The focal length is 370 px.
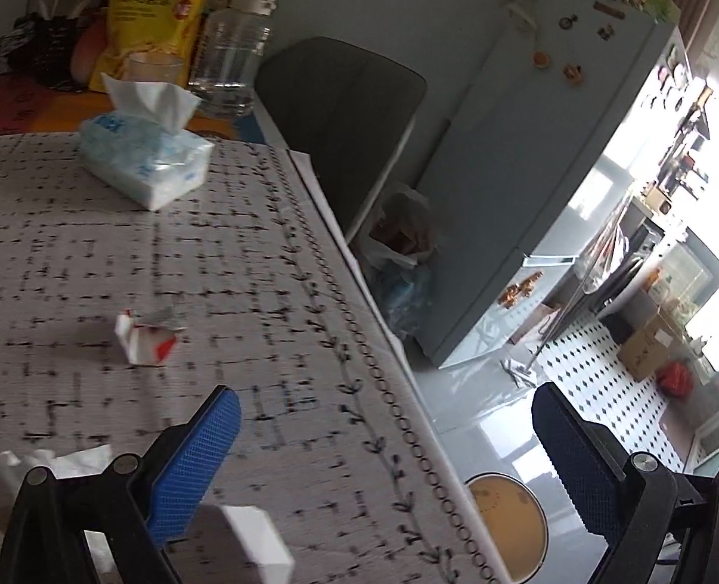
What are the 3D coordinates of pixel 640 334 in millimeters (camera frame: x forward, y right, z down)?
(1987, 1931, 308)

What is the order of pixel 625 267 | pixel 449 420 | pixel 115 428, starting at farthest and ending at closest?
pixel 625 267 > pixel 449 420 > pixel 115 428

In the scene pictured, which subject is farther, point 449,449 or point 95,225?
point 449,449

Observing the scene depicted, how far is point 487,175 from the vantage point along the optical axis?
1.075m

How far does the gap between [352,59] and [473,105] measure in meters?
0.496

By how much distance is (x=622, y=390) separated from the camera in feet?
5.933

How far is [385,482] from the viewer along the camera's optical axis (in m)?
0.218

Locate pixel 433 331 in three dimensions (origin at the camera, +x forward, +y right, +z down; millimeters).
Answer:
(1330, 272, 146)

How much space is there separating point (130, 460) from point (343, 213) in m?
0.757

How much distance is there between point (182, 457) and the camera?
0.075 m

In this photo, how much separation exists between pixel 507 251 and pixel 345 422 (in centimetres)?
95.8

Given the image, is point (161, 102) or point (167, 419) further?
point (161, 102)

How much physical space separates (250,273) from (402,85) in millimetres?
641

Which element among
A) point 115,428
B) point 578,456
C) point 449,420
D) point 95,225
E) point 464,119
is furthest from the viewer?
point 449,420

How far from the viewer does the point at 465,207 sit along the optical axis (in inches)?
45.89

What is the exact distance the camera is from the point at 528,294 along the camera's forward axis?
47.16 inches

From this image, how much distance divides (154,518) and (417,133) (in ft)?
4.211

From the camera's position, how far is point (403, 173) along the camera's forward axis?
1274 millimetres

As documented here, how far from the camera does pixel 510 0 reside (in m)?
0.845

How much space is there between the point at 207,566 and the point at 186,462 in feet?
0.406

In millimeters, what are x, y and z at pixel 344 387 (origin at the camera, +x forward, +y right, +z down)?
(263, -11, 70)

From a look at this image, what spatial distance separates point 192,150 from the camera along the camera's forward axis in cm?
32.2

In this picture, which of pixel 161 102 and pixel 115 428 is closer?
pixel 115 428
